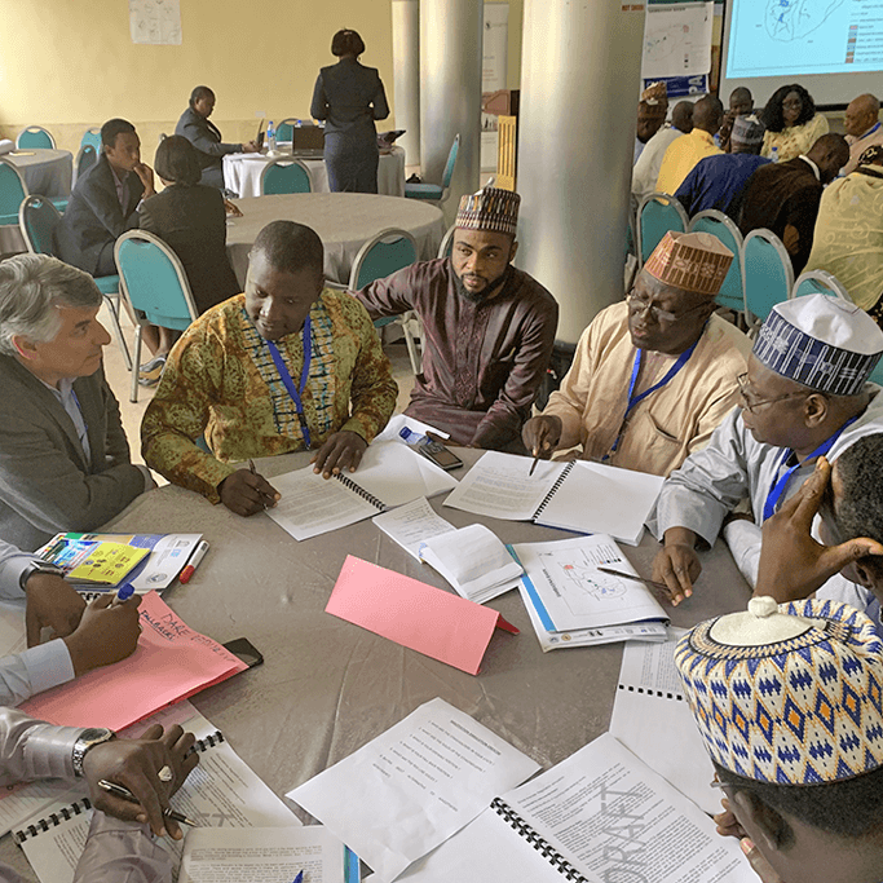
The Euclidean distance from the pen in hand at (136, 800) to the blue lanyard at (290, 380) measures 1.3 m.
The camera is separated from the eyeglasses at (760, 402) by 2.3 m.
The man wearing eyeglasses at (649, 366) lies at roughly 2.9 m from the camera.
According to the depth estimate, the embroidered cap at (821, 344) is 2.2 m from the camera.
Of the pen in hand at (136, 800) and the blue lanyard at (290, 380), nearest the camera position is the pen in hand.
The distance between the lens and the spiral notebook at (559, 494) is 2.5 m.
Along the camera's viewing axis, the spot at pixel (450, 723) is 1.9 m out.
